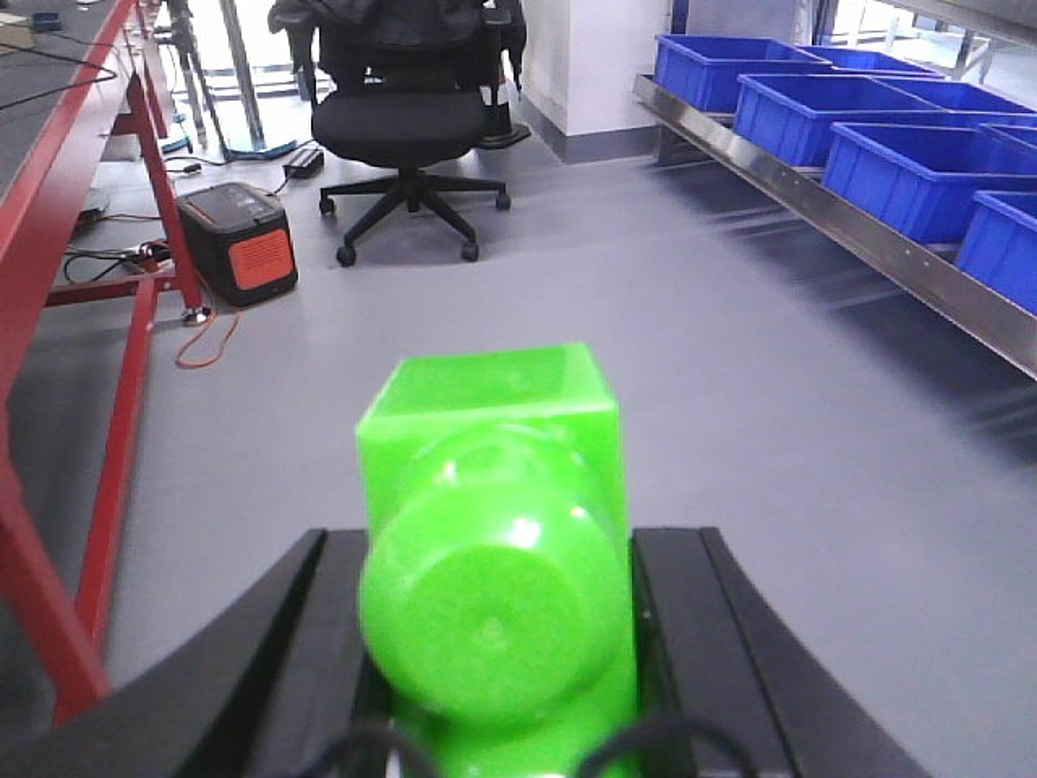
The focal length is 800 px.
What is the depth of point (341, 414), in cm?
184.0
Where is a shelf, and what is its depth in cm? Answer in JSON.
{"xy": [810, 218], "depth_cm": 200.0}
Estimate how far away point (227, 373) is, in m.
1.972
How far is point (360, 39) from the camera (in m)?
2.409
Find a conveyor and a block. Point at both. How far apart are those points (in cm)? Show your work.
Conveyor: pixel (57, 146), depth ~ 113.0 cm
Block: pixel (486, 456), depth ~ 9.1 cm
Difference across the image ~ 68.7 cm
Depth difference = 113.0 - 9.1 = 103.9 cm
Distance = sqrt(difference across the image**2 + depth difference**2) = sqrt(68.7**2 + 103.9**2) = 124.6 cm
